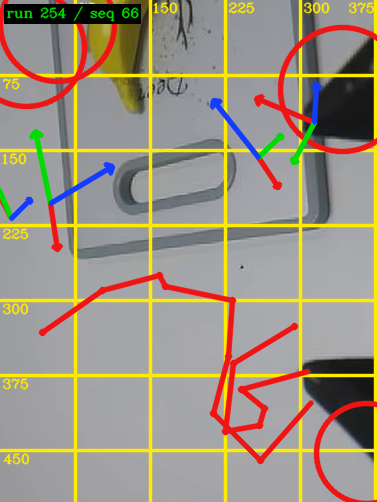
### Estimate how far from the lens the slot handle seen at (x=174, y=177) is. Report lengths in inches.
17

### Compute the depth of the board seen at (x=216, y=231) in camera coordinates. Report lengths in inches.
17

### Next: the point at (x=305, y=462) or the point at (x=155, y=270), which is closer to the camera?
point at (x=305, y=462)

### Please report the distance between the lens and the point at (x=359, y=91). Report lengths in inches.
4

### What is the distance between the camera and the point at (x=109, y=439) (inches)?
20

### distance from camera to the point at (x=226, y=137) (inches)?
16

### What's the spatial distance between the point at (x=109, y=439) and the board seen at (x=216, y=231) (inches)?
8

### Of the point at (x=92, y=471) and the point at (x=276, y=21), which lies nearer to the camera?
point at (x=276, y=21)

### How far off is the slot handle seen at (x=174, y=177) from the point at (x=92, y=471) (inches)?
10

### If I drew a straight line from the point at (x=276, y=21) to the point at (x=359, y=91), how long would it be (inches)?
12

